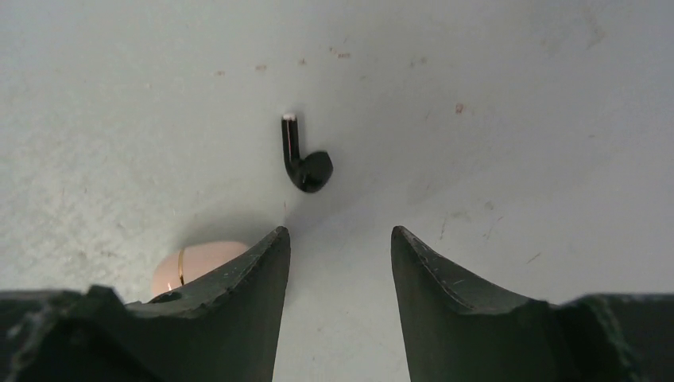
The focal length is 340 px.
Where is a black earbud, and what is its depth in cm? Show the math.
Location: (306, 163)
Endpoints: (282, 136), (325, 184)
Apparent size = √((325 - 282)² + (184 - 136)²) = 64 px
Real size ≈ 2.6 cm
Distance from the camera = focal length × real size / apparent size = 340 × 2.6 / 64 = 13.8 cm
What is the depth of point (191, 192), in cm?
13.6
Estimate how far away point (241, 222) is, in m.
0.145
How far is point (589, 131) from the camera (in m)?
0.172
